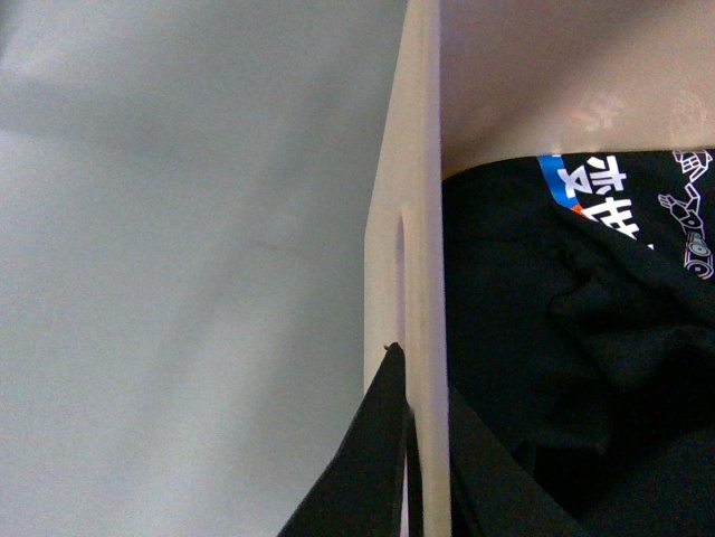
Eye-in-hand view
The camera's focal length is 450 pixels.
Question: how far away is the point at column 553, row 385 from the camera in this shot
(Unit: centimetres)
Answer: about 23.2 cm

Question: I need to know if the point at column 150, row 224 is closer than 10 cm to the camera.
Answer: no

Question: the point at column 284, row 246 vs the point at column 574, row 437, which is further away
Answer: the point at column 284, row 246

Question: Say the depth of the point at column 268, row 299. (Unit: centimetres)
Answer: about 28.3 cm

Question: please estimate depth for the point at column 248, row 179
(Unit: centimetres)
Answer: about 29.9 cm

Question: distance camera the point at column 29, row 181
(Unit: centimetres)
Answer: about 29.2 cm

